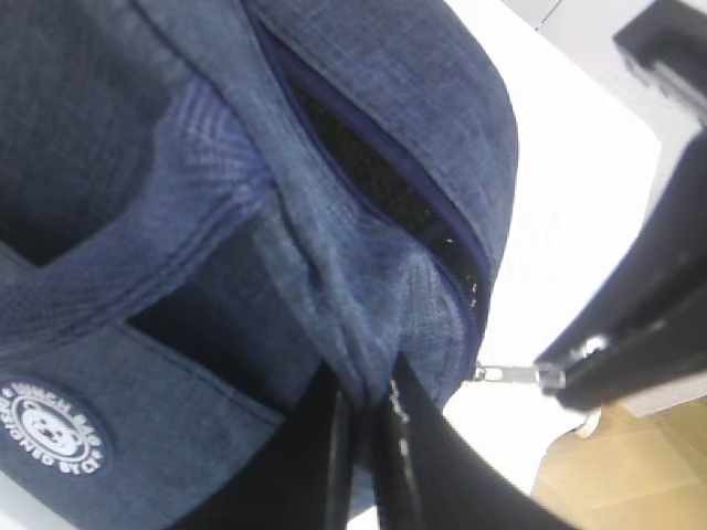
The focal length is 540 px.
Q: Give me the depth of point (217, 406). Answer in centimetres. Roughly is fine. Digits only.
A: 12
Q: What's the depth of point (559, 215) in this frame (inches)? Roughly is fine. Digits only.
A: 17
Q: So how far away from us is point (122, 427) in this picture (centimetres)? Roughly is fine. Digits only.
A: 14
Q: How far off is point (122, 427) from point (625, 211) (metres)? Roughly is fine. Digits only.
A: 0.45
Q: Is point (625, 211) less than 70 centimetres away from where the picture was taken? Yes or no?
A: yes
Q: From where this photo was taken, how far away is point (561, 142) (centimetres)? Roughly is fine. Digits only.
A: 48
